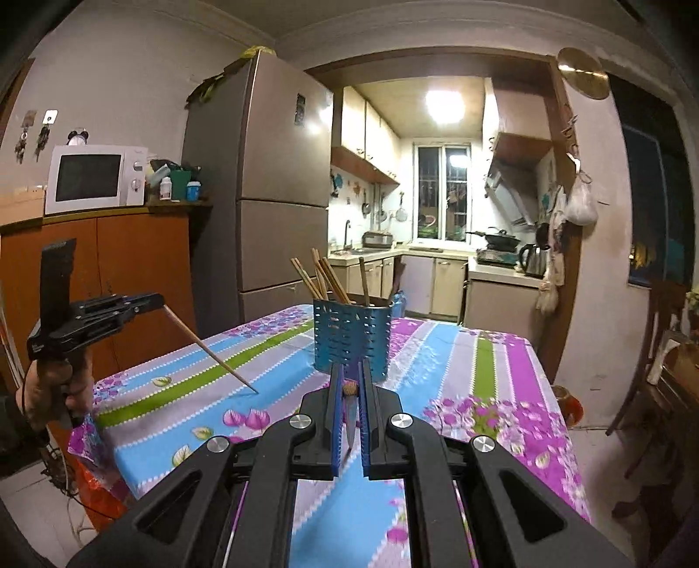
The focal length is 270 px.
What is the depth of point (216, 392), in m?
0.39
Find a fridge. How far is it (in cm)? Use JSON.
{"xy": [258, 139], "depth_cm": 86.0}
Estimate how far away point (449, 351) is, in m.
0.57
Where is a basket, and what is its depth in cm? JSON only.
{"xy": [355, 332], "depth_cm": 44.1}
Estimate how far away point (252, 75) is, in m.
0.75
